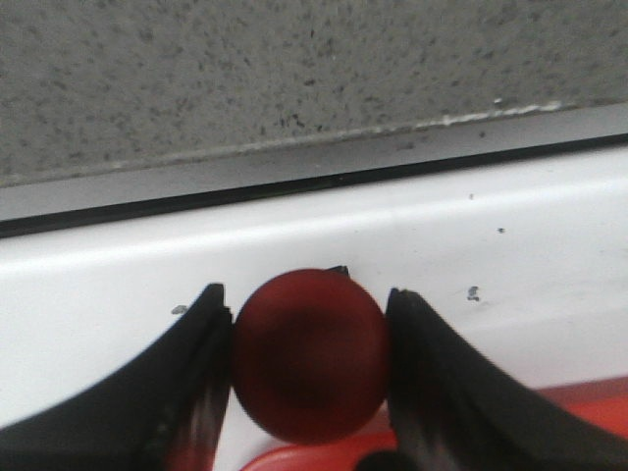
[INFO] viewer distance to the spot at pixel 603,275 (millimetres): 238
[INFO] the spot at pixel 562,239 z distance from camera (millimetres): 244
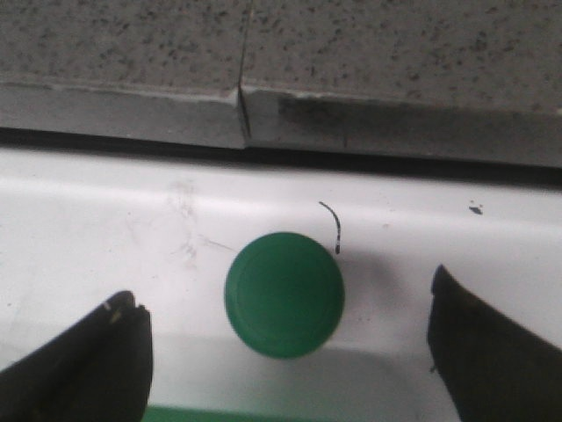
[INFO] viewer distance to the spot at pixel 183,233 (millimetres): 215
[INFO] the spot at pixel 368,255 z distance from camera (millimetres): 211
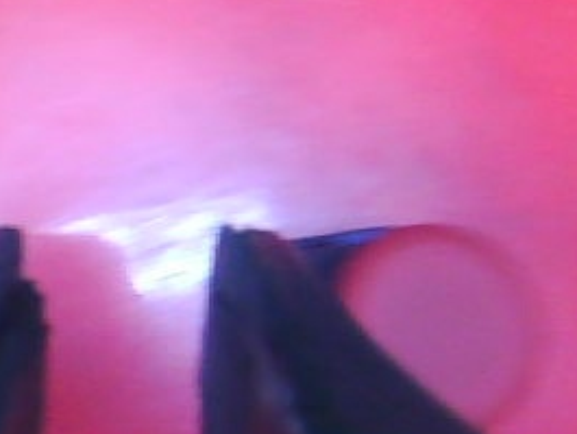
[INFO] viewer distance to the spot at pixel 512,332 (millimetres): 210
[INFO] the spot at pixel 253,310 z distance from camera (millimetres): 108
